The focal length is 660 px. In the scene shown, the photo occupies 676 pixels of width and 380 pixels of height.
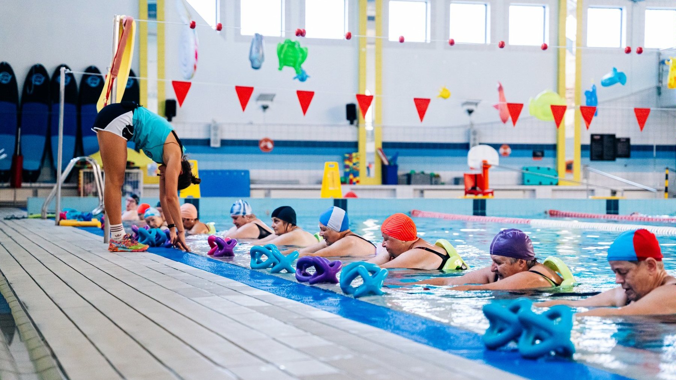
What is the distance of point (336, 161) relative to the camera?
16781 millimetres

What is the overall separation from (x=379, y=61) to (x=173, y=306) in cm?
1486

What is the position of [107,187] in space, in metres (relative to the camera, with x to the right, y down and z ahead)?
(-1.66, -0.01, 4.79)

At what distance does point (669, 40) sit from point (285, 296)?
18.1 m

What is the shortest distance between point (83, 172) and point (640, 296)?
43.1 feet

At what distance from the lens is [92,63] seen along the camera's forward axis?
15523 mm

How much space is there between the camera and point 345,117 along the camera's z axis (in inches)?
662

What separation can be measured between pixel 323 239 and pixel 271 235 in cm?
80

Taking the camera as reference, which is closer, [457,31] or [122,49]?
[122,49]

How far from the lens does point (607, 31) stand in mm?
18016

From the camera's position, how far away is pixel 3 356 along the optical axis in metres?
2.32

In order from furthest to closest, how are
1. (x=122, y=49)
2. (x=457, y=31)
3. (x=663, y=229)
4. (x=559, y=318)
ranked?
(x=457, y=31) → (x=663, y=229) → (x=122, y=49) → (x=559, y=318)

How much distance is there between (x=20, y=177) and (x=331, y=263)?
12.6 metres

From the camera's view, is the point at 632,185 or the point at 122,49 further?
the point at 632,185

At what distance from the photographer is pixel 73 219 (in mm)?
8789

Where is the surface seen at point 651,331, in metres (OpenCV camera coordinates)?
(1.19, 0.54, 2.52)

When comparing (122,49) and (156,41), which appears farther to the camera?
(156,41)

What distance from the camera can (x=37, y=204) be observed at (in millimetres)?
11977

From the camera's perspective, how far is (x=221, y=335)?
2186 millimetres

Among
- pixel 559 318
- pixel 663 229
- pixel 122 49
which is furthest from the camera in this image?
pixel 663 229

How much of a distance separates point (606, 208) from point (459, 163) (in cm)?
438

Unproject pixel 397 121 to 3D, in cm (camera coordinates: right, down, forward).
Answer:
(154, -177, 1703)

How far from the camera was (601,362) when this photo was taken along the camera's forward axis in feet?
6.61
